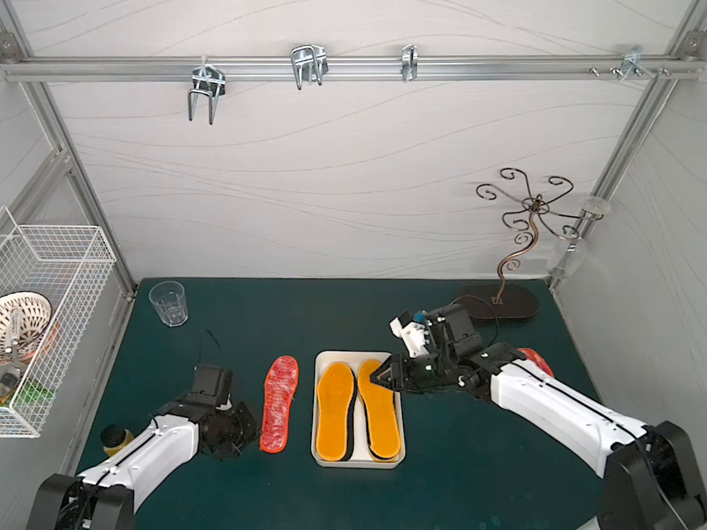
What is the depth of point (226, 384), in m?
0.76
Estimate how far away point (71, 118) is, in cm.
91.3
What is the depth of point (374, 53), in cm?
83.6
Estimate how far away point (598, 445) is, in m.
0.48
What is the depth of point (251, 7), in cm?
77.8
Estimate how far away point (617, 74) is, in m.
0.81
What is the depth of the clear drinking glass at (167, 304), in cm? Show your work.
Endpoints: (165, 280), (169, 327)
Physical span ~ 12.0 cm
Span in pixels = sqrt((169 - 165)**2 + (327 - 280)**2) = 47 px
Focal length ~ 450 px
Distance from the camera = focal length * physical span / span in pixels = 450 * 12.0 / 47 = 114.9 cm
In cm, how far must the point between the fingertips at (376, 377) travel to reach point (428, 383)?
13.2
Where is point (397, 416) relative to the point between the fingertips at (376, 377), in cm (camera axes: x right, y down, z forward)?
5.4, 9.2, 8.8
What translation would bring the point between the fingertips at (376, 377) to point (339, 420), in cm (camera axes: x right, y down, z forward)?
-6.9, 10.1, 9.4
